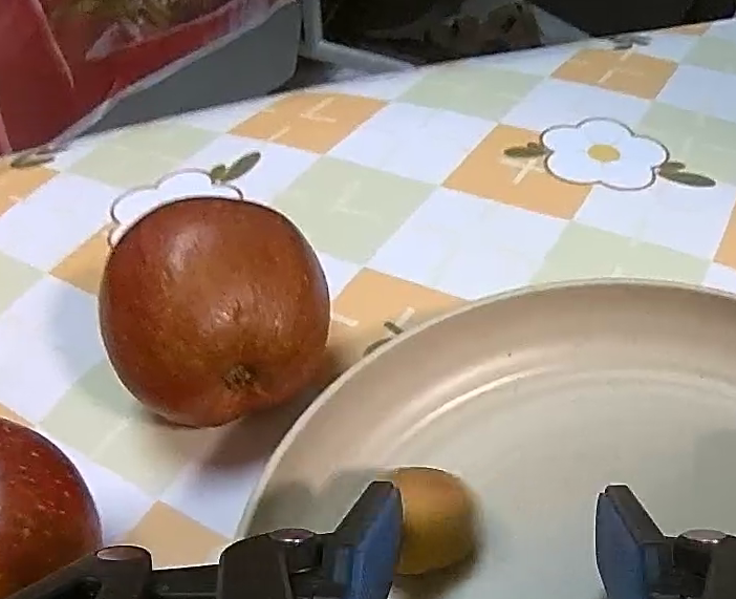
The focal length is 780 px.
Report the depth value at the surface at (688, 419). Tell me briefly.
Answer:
Estimated at 207 millimeters.
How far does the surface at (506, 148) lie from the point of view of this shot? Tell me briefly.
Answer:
328 millimeters, roughly.
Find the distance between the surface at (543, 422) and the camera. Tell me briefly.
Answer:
It's 213 millimeters away.
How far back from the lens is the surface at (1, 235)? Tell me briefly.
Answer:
The depth is 311 millimeters.
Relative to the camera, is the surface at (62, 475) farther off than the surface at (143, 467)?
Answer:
no
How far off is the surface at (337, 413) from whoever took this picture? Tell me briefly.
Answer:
198 millimeters from the camera.
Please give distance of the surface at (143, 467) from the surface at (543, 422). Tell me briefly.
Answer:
Looks like 117 millimeters.
